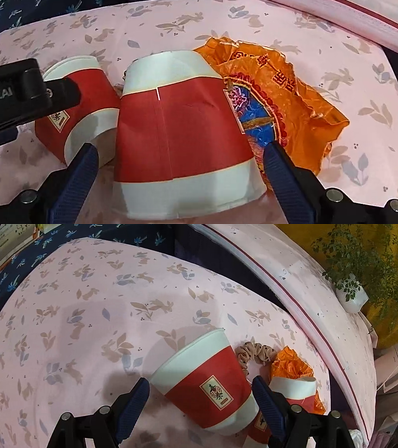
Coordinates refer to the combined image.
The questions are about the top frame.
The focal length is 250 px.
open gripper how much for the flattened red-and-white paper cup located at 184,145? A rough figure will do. I'd estimate 3 inches.
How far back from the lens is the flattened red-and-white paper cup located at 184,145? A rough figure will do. 5 inches, roughly.
